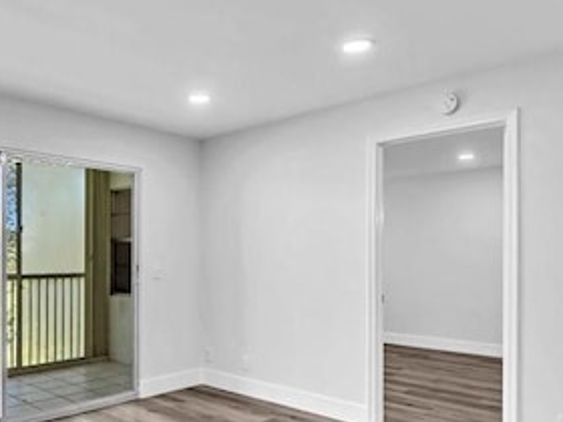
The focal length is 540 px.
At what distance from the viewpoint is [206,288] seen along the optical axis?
203 inches

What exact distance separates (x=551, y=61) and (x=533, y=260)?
1.14 meters

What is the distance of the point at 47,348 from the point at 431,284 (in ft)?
17.3

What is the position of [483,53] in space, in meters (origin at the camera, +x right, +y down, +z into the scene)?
(1.11, -0.88, 3.47)

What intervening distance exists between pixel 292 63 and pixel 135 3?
1174 millimetres

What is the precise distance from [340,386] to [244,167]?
207cm

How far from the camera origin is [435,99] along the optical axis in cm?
395

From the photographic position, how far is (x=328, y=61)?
345 cm

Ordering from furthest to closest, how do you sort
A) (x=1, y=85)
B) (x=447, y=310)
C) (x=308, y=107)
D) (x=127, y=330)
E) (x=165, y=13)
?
(x=447, y=310)
(x=127, y=330)
(x=308, y=107)
(x=1, y=85)
(x=165, y=13)

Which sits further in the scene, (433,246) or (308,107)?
(433,246)

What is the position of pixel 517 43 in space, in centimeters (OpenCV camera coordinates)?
(124, -89, 334)

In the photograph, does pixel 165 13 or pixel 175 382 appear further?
pixel 175 382

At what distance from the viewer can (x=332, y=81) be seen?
3836 millimetres

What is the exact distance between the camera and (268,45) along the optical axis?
10.3 feet

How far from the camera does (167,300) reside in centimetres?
483

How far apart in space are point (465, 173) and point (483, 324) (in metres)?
2.03

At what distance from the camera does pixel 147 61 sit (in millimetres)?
3233

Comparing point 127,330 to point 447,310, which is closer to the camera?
point 127,330

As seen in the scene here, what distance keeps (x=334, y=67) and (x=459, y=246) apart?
4.94 m

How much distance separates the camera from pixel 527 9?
292cm

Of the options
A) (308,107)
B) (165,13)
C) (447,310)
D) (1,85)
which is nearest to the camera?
(165,13)

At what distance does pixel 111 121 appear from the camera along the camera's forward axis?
4478 millimetres

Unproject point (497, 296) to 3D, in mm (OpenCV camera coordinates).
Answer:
(2640, 1126, 7390)
